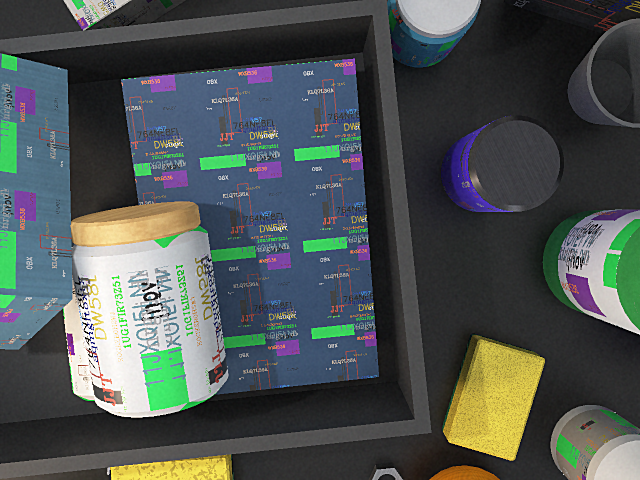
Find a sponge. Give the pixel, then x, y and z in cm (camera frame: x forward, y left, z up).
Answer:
(492, 397), at (59.7, -14.0, -12.8)

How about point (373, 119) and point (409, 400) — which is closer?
point (409, 400)

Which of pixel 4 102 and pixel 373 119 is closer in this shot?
pixel 4 102

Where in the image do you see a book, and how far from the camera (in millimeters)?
(269, 211), 531 millimeters

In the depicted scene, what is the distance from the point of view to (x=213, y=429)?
1.769ft

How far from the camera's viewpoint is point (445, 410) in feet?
2.070

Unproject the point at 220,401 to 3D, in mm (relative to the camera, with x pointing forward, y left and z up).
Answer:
(622, 84, -136)

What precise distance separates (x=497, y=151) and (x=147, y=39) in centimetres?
25.0

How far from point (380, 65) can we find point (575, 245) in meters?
0.203

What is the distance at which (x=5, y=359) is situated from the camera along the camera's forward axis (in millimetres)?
626

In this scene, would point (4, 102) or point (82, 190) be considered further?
point (82, 190)

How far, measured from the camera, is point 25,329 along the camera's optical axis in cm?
48.3

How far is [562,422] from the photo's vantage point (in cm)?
62.3

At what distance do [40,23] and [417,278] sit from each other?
384 mm

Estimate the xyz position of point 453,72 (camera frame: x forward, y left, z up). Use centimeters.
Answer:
(62.0, -11.2, 14.1)

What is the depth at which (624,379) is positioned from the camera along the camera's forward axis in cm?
63.0

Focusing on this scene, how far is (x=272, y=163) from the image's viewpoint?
0.524 meters

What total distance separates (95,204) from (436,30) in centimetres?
31.4

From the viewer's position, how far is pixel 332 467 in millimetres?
633
